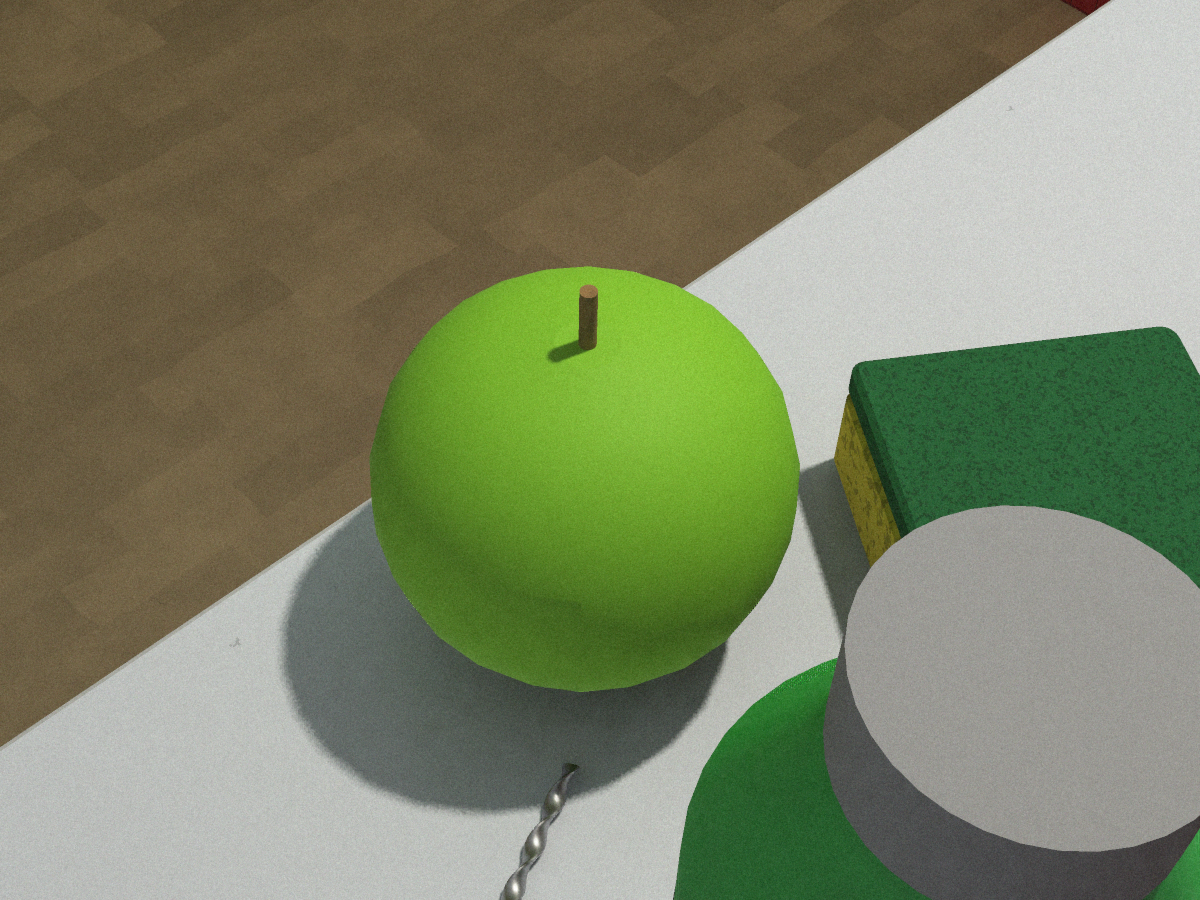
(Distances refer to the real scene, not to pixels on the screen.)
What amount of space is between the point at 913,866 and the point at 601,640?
0.106 meters

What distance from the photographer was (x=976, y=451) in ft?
0.856

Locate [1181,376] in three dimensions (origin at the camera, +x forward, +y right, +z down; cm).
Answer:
(27.2, 9.5, -1.2)

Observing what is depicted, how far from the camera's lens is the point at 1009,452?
261 mm

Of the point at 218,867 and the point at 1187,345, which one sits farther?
the point at 1187,345

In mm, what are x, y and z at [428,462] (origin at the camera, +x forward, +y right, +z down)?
(227, -23, 2)

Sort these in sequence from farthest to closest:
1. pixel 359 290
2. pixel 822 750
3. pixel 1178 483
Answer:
pixel 359 290, pixel 1178 483, pixel 822 750

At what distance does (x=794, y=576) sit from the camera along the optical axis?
0.276 meters

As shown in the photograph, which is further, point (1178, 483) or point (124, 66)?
point (124, 66)

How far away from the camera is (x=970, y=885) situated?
0.122 meters

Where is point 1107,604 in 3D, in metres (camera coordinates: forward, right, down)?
(0.128, 0.039, 0.012)

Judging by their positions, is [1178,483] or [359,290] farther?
[359,290]

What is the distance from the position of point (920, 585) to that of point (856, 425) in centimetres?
14.7

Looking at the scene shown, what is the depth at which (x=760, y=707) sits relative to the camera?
159 mm

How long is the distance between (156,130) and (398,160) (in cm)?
25.9

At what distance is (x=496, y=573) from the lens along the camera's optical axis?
8.80 inches

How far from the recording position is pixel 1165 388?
0.270 metres

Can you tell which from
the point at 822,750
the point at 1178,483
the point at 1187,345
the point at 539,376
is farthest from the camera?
the point at 1187,345

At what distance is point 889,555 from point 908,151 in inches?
9.02

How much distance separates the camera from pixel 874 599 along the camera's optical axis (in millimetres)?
127

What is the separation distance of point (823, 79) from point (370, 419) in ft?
2.191

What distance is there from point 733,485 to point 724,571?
0.48 inches

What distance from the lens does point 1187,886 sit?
0.444ft
